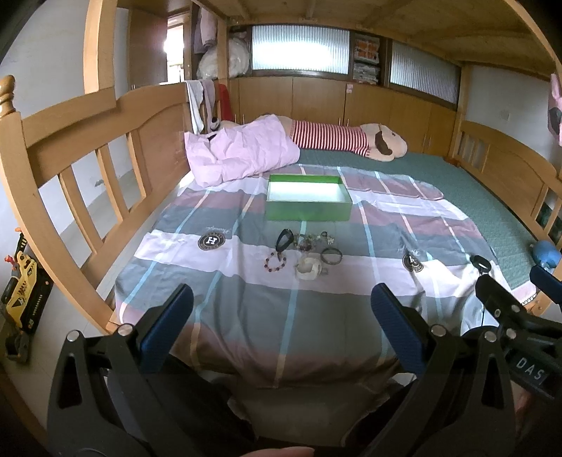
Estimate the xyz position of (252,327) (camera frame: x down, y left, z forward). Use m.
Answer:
(0.210, 0.059, 0.396)

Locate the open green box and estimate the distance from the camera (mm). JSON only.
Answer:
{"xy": [308, 211], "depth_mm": 671}

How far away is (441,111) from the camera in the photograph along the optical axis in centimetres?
125.1

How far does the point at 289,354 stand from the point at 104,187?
2168 millimetres

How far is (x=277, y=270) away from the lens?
0.524 metres

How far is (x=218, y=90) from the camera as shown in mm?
1156

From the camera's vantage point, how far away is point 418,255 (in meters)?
0.542

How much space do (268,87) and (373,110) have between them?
0.782 m

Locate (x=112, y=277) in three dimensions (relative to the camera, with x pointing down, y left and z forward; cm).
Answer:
(15.3, 47.1, 45.3)

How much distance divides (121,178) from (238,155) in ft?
5.089

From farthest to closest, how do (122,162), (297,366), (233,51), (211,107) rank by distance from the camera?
(122,162)
(233,51)
(211,107)
(297,366)

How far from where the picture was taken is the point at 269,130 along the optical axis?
3.355ft

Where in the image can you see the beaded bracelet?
(276, 263)

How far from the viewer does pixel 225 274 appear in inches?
19.76

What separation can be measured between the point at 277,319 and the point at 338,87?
150.0cm

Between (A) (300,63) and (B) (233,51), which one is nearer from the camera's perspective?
(B) (233,51)

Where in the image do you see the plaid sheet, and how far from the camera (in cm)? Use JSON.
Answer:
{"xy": [246, 316], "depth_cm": 41.3}

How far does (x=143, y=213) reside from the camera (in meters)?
0.611

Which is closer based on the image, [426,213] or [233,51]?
[426,213]

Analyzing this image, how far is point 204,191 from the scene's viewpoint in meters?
0.842
